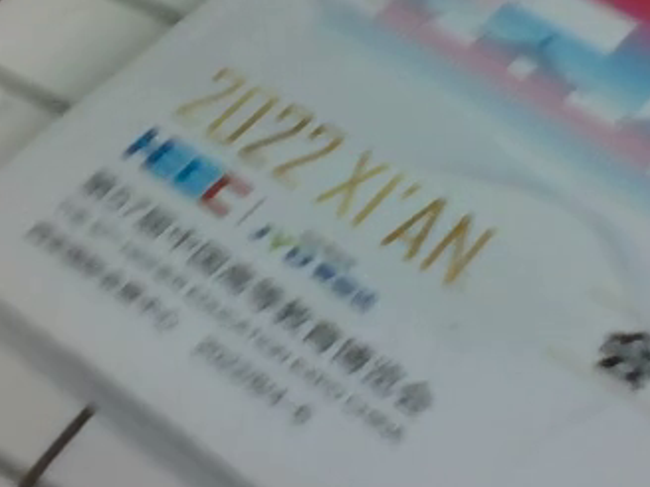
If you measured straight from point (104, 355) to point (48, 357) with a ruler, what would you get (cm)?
1.5 cm.

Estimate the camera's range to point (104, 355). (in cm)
24.6 cm.

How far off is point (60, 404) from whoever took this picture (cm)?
25.4 cm.

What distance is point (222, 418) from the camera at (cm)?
23.7 cm.

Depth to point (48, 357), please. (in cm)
25.4 cm.

